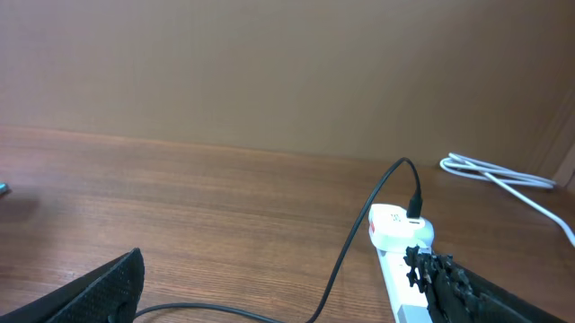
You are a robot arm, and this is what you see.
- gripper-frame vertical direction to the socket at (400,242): down
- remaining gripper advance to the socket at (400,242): 19.1 cm
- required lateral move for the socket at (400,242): right
